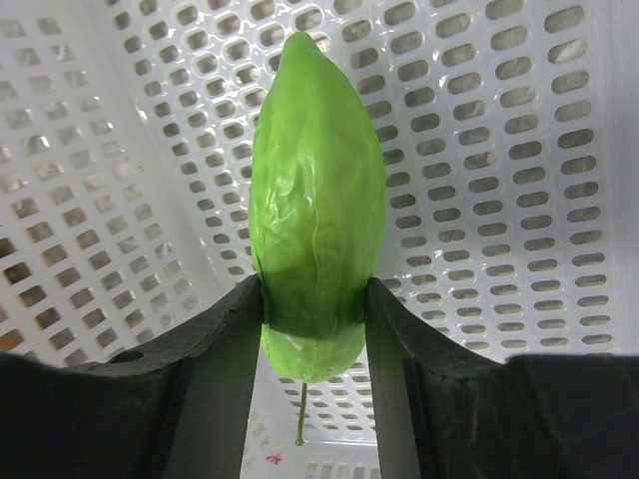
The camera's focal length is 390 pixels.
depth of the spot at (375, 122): 0.15m
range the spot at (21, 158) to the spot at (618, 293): 0.24m
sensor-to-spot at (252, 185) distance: 0.13m
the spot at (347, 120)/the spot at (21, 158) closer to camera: the spot at (347, 120)
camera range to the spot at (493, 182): 0.15m
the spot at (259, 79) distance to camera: 0.16m
